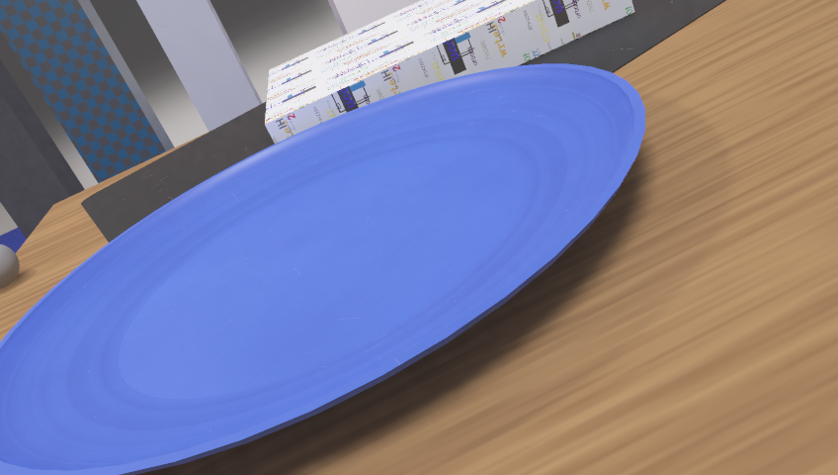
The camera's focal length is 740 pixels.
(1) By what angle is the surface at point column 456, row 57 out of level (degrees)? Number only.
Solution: 90
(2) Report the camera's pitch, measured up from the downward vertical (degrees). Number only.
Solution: 67
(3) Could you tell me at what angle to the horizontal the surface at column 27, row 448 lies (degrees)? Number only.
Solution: 25
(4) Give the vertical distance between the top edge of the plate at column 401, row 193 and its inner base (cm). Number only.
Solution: 1.6
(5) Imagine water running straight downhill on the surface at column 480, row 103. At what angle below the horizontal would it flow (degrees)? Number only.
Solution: 19
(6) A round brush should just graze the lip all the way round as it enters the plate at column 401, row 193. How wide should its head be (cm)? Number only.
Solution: 25.6
